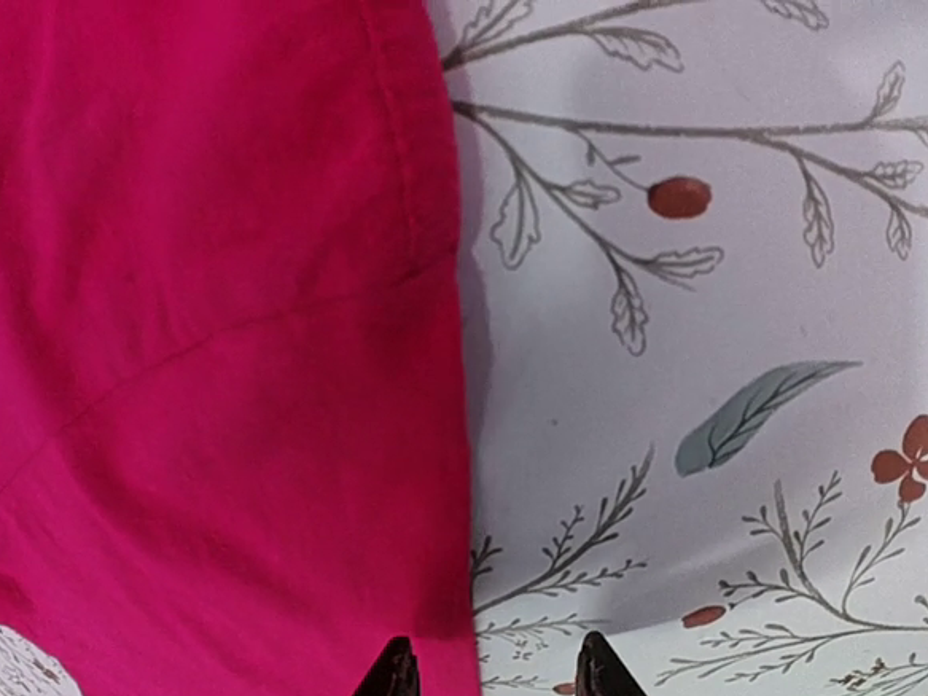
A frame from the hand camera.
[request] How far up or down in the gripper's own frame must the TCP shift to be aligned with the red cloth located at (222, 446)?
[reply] 1.6 inches up
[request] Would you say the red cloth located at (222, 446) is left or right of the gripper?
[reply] left
